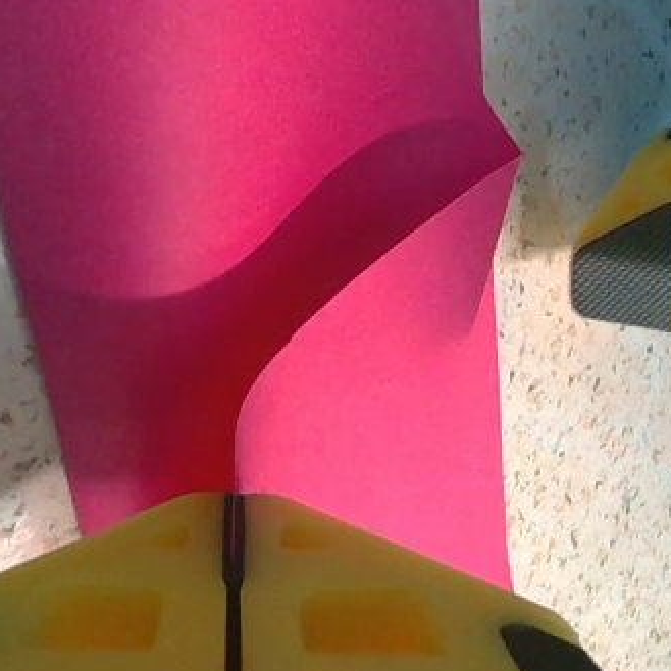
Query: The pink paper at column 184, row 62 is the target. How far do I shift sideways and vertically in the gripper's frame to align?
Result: 0.007 metres left; 0.046 metres up
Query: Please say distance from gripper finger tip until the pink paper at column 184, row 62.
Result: 0.061 metres
